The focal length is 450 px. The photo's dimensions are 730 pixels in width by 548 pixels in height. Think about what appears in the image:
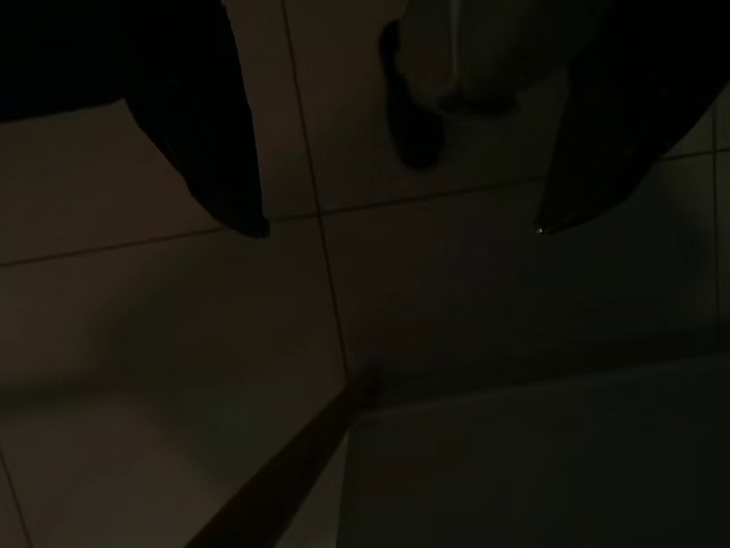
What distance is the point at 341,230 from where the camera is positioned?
642 mm

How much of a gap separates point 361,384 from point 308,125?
37.5cm

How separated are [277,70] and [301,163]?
126mm

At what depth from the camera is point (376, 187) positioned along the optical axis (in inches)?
24.68

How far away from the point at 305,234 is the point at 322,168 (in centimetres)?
9.6

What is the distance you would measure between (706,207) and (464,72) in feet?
1.98

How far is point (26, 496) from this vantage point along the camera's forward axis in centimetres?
77.4

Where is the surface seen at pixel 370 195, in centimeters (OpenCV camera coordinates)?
(0.7, -11.7, 63.0)

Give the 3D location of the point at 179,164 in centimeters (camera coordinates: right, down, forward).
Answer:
(-3.5, -2.1, 8.4)

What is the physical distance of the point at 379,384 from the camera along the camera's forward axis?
0.67m

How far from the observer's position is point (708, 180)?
63.4 centimetres

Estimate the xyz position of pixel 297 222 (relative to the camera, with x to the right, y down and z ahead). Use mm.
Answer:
(-97, -83, 643)

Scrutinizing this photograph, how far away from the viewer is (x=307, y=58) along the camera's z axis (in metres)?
0.60

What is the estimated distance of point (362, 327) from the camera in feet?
2.18

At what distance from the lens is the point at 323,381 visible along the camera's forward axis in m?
0.68

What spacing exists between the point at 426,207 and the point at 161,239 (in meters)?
0.39

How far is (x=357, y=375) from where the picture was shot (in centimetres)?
67.1
